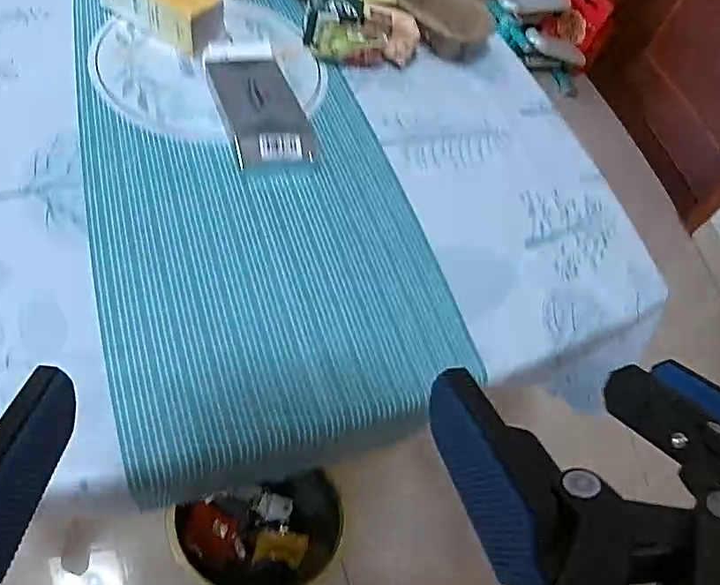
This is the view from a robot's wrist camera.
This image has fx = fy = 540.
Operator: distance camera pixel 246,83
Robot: 375 mm
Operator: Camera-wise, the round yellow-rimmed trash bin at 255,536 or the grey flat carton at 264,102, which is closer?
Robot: The grey flat carton
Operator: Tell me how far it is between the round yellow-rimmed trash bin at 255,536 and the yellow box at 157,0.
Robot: 751 mm
